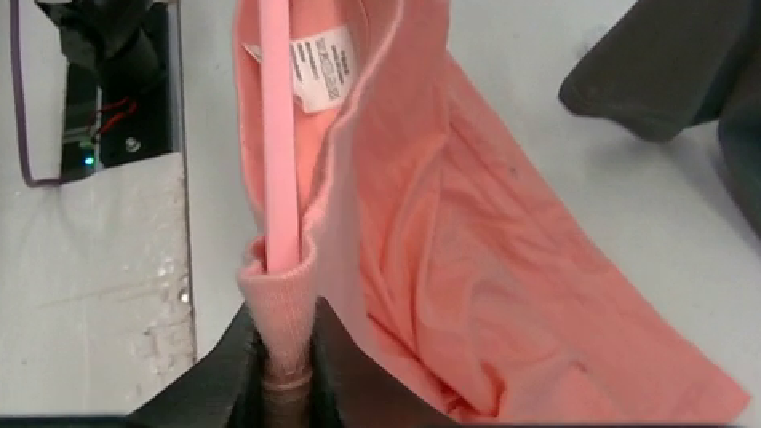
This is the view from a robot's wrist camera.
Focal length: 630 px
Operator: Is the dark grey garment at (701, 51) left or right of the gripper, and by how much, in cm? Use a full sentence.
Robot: Compared with the fingertips, the dark grey garment at (701, 51) sits off to the side by 25.5 centimeters right.
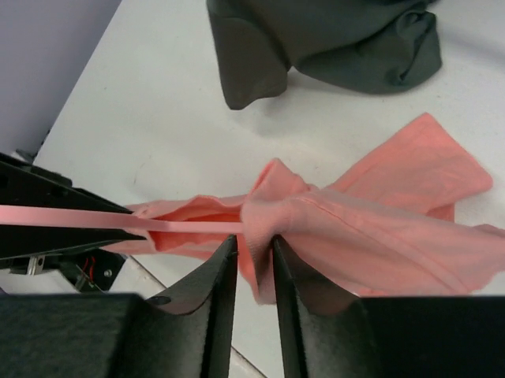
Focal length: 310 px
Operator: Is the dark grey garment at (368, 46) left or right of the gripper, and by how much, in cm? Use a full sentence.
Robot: Compared with the fingertips, the dark grey garment at (368, 46) sits off to the side by 16.0 centimeters right.
